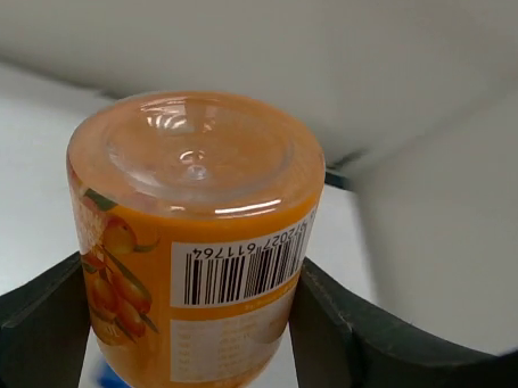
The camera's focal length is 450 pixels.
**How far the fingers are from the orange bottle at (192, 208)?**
6.7 centimetres.

